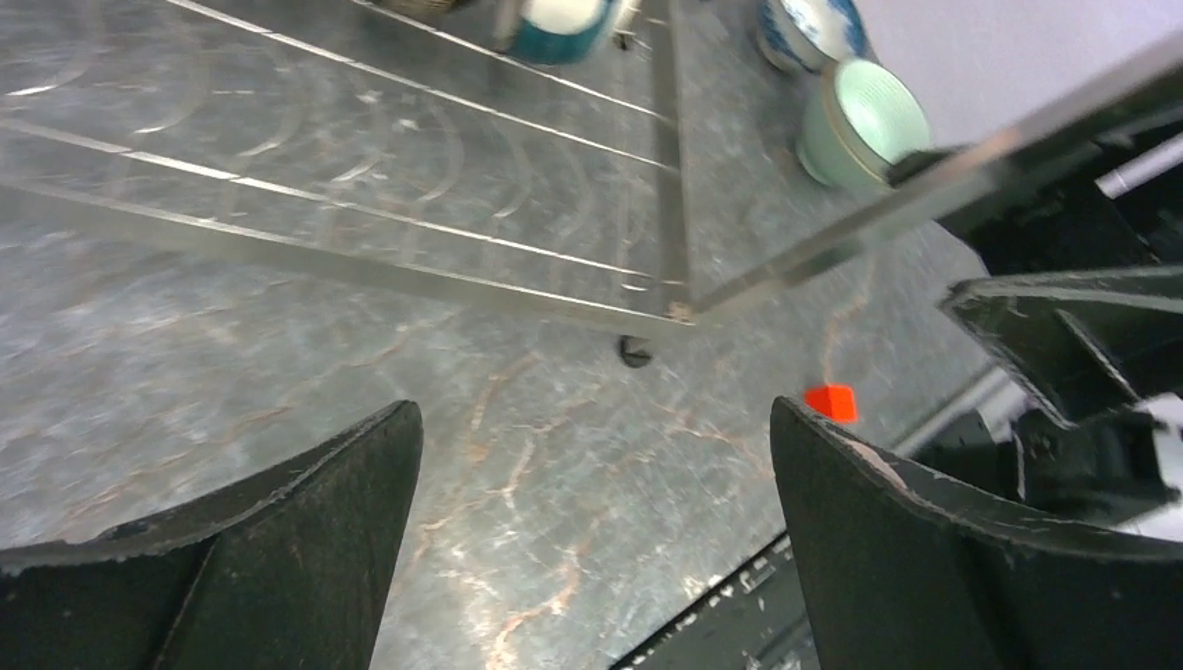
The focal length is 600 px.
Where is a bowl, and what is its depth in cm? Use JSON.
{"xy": [864, 126], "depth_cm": 49.7}
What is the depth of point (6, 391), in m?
0.23
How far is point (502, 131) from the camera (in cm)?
39.2
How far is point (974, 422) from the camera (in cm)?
55.4
